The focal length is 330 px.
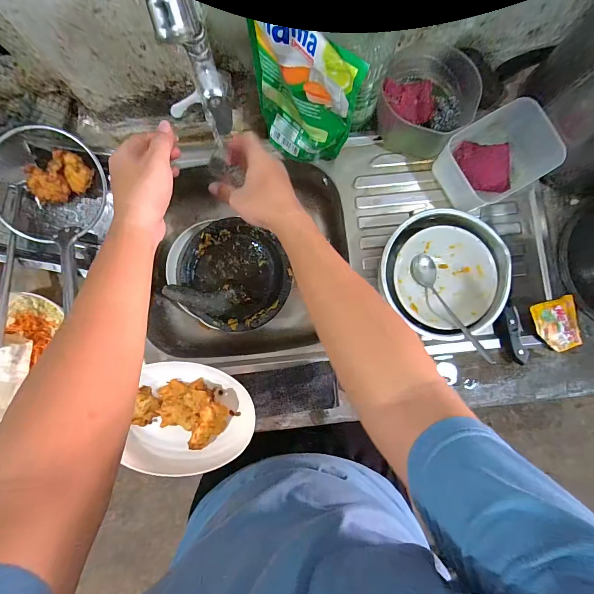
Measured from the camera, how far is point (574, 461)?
134.8 cm

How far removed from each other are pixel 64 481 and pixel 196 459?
27.2cm

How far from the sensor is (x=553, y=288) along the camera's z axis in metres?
0.562

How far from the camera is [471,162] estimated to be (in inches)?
21.83

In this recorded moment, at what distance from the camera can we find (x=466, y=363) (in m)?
0.539

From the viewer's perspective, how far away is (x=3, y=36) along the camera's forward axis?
0.467 metres

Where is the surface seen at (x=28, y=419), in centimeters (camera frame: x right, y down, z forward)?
(-20.0, 9.2, 24.7)

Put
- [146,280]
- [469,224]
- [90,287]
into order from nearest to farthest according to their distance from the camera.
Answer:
[90,287]
[146,280]
[469,224]

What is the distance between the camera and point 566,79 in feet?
1.542

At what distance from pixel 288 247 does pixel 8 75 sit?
570 mm

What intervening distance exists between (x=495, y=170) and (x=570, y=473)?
1450 millimetres

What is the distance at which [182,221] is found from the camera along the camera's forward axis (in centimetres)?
68.7

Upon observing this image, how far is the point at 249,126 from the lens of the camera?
584mm

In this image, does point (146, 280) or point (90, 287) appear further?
point (146, 280)

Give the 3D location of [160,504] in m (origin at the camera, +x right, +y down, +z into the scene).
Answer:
(-0.538, 0.815, 1.301)

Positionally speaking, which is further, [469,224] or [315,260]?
[469,224]

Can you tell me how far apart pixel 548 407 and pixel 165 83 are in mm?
1625

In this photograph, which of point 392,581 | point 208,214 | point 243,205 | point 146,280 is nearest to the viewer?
point 392,581

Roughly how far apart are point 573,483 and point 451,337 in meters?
1.433

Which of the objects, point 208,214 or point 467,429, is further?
point 208,214

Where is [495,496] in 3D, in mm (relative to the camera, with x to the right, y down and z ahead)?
(121, 122, 202)

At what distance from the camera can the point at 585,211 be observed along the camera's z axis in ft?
1.781

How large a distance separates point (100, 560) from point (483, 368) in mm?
1526
